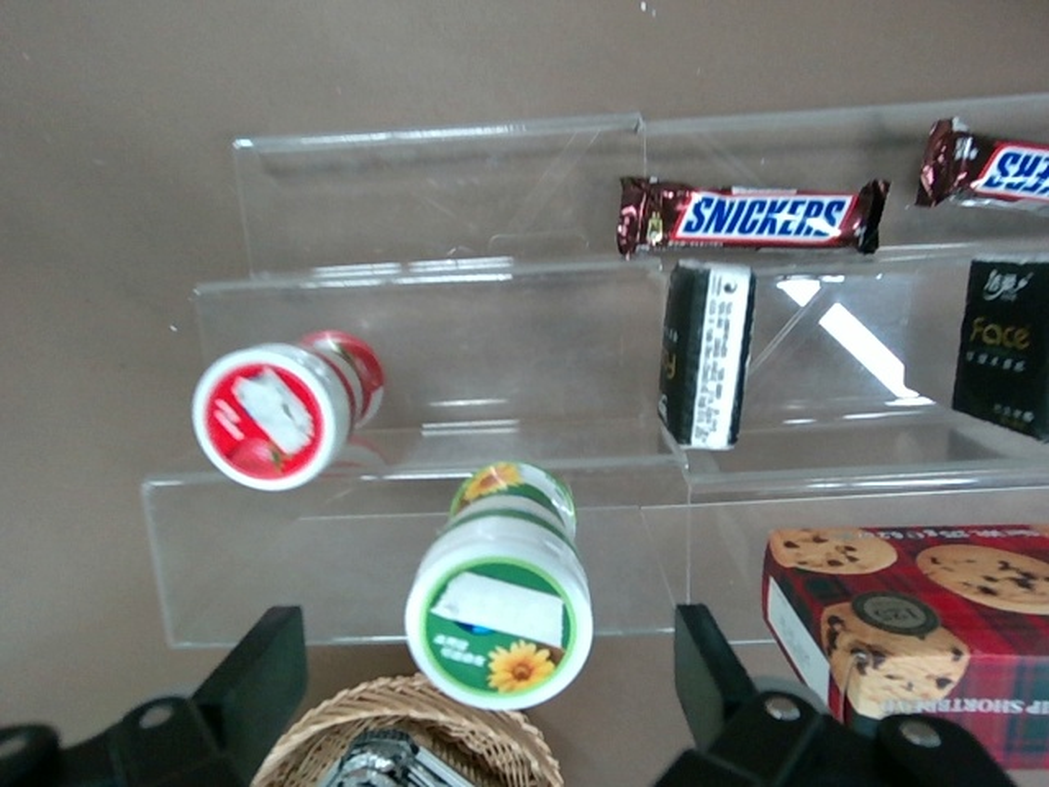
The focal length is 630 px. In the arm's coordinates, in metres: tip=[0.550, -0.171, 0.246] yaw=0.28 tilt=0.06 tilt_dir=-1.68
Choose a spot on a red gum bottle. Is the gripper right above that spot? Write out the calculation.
Red gum bottle: at (284, 409)
Spot straight below the gripper: (500, 566)
Gap right in the image ≈ -0.084 m
Gap up in the image ≈ 0.034 m
Image right, in the arm's axes = (cos(yaw), sin(yaw)) = (cos(0.28), sin(0.28)) = (0.961, 0.276)
Image up, in the arm's axes = (-sin(yaw), cos(yaw)) = (-0.276, 0.961)
Move = gap right × image right + gap up × image up = -0.084 × (0.961, 0.276) + 0.034 × (-0.276, 0.961) = (-0.090, 0.009) m
Goal = tip + move = (0.550, -0.171) + (-0.090, 0.009) = (0.460, -0.162) m
Length of the move = √((-0.090)² + 0.009²) = 0.090 m
Lined up (within 0.02 m)? 0.090 ≥ 0.02, so no
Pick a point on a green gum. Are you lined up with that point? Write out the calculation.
Green gum: at (502, 592)
Spot straight below the gripper: (500, 566)
Gap right in the image ≈ 0.000 m
Gap up in the image ≈ -0.007 m
Image right, in the arm's axes = (cos(yaw), sin(yaw)) = (cos(0.28), sin(0.28)) = (0.961, 0.276)
Image up, in the arm's axes = (-sin(yaw), cos(yaw)) = (-0.276, 0.961)
Move = gap right × image right + gap up × image up = 0.000 × (0.961, 0.276) + (-0.007) × (-0.276, 0.961) = (0.002, -0.007) m
Goal = tip + move = (0.550, -0.171) + (0.002, -0.007) = (0.552, -0.178) m
Length of the move = √(0.002² + (-0.007)²) = 0.007 m
Lined up (within 0.02 m)? 0.007 < 0.02, so yes
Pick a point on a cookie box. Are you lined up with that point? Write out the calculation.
Cookie box: at (908, 630)
Spot straight below the gripper: (500, 566)
Gap right in the image ≈ 0.122 m
Gap up in the image ≈ -0.027 m
Image right, in the arm's axes = (cos(yaw), sin(yaw)) = (cos(0.28), sin(0.28)) = (0.961, 0.276)
Image up, in the arm's axes = (-sin(yaw), cos(yaw)) = (-0.276, 0.961)
Move = gap right × image right + gap up × image up = 0.122 × (0.961, 0.276) + (-0.027) × (-0.276, 0.961) = (0.125, 0.008) m
Goal = tip + move = (0.550, -0.171) + (0.125, 0.008) = (0.675, -0.163) m
Length of the move = √(0.125² + 0.008²) = 0.125 m
Lined up (within 0.02 m)? 0.125 ≥ 0.02, so no
